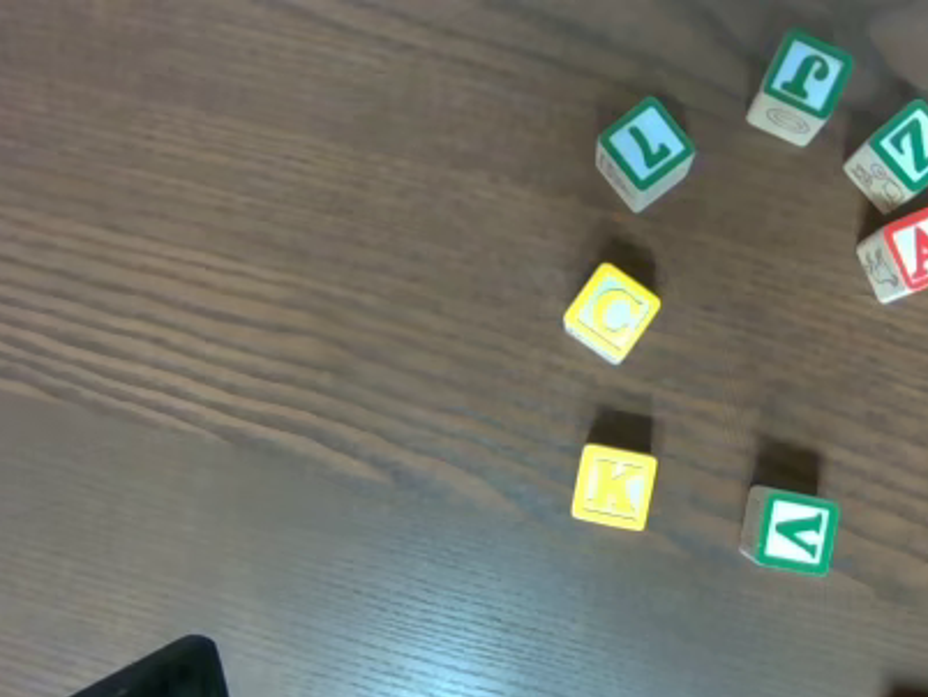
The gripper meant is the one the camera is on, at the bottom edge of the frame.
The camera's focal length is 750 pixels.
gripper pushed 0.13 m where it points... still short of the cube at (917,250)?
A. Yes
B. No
A.
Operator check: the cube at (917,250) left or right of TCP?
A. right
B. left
A.
